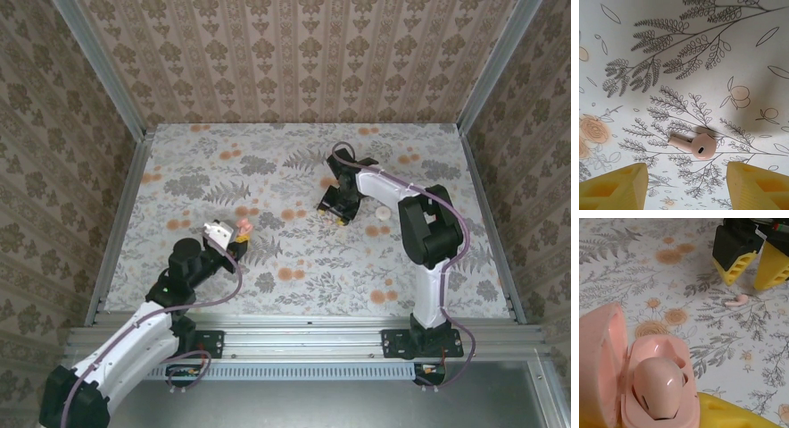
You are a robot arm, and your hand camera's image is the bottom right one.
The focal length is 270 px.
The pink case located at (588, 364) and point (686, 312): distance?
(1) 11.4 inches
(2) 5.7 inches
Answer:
1
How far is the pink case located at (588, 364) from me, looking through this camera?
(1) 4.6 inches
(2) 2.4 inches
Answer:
2
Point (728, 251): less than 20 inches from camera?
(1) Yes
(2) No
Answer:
1
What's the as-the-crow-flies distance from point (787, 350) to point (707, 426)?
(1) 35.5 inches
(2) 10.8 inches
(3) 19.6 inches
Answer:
2
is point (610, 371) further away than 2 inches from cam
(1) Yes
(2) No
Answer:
1
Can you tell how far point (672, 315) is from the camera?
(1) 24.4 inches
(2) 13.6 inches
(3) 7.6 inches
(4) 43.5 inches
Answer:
2
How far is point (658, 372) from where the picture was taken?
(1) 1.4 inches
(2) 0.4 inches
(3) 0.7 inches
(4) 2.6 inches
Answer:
4
